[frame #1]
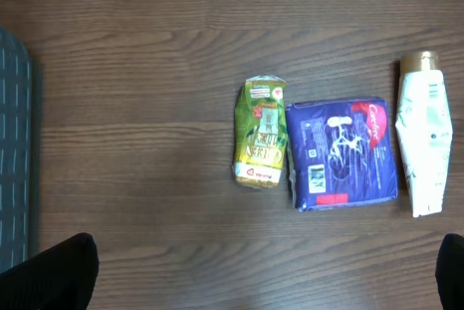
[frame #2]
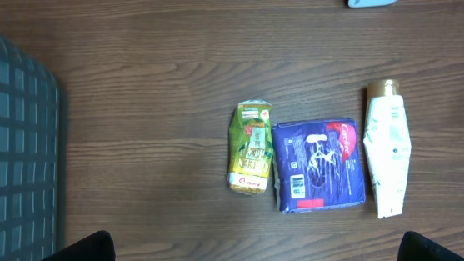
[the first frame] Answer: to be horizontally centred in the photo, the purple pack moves left.
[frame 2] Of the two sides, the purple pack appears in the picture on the right.
